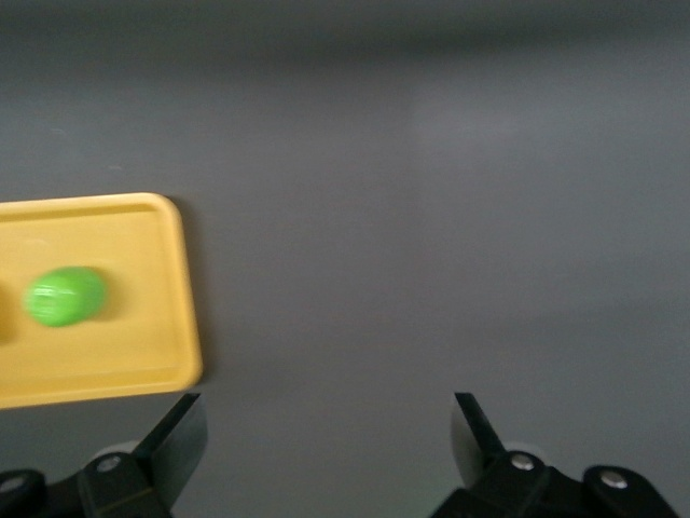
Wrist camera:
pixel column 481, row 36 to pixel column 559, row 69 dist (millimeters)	116
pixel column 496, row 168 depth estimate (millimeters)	568
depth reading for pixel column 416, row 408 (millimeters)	615
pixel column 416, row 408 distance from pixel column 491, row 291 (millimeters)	203
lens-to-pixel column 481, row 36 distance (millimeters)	540
